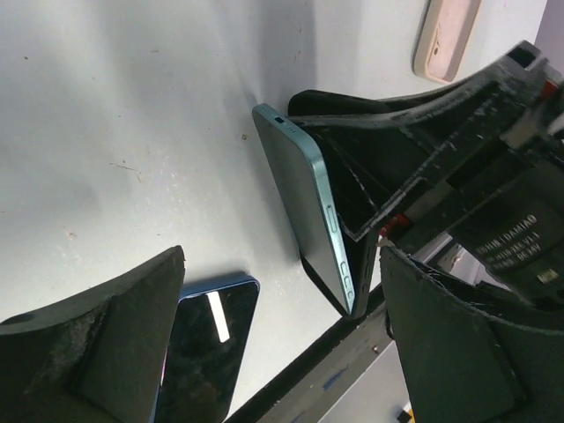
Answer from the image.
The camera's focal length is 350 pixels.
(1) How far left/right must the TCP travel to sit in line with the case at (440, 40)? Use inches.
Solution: Right: 5.6 inches
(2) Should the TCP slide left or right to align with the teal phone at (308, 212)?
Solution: Right
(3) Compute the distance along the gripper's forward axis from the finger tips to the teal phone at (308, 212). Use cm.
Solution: 4.5 centimeters
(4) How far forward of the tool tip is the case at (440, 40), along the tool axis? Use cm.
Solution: 23.3 centimeters
